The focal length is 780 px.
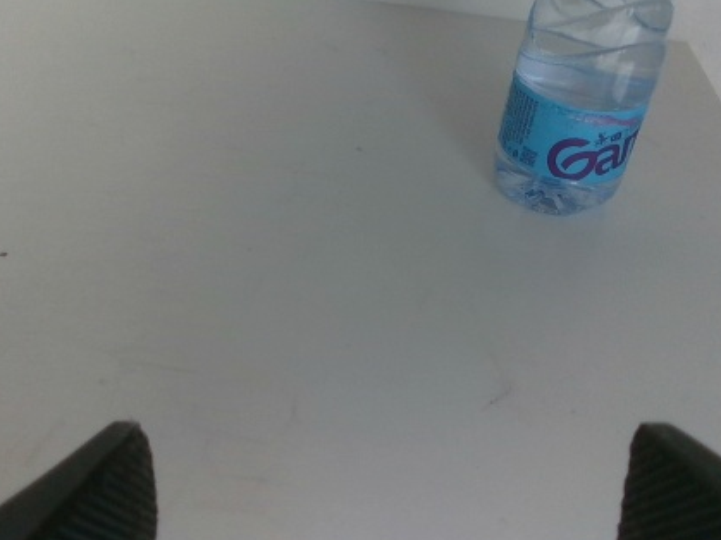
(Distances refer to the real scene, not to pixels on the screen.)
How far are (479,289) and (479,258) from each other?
0.023 m

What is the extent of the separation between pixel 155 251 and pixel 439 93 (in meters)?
0.229

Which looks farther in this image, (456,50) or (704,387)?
(456,50)

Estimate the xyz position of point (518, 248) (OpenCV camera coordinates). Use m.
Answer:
(0.077, -0.010, 0.379)

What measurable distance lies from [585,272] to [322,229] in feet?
0.416

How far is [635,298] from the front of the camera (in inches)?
14.19

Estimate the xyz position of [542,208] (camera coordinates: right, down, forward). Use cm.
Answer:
(9.3, -3.1, 39.9)

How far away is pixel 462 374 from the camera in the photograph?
311 mm

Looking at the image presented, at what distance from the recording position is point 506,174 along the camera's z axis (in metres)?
0.401

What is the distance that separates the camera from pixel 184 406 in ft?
0.925

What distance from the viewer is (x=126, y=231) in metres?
0.354

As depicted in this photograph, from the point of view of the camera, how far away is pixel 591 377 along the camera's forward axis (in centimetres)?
31.7

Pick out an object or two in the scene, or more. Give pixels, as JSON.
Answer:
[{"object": "water bottle", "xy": [585, 85]}]

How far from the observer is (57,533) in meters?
0.084

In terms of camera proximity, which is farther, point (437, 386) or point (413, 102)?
point (413, 102)

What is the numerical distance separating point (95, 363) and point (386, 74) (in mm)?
291

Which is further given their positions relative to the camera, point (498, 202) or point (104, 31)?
point (104, 31)

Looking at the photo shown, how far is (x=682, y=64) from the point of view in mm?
576
